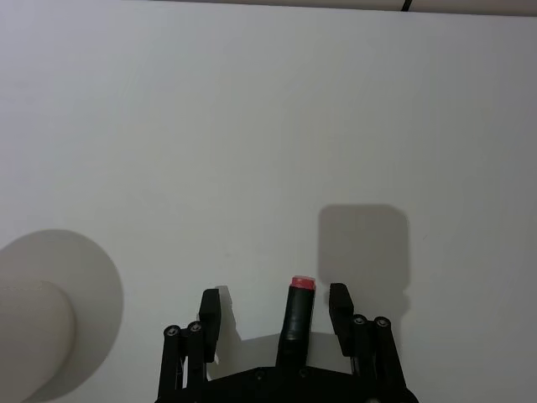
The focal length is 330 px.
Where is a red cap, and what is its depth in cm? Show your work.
Location: (300, 281)
Endpoints: (292, 280), (314, 284)
Span in pixels = √((314 − 292)² + (284 − 280)²) = 22 px
Real span ≈ 1.2 cm
Depth = focal length × real span / span in pixels = 330 × 1.2 / 22 = 18.0 cm
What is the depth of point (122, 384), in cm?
17.9
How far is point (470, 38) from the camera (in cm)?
21.6
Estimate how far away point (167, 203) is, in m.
0.20
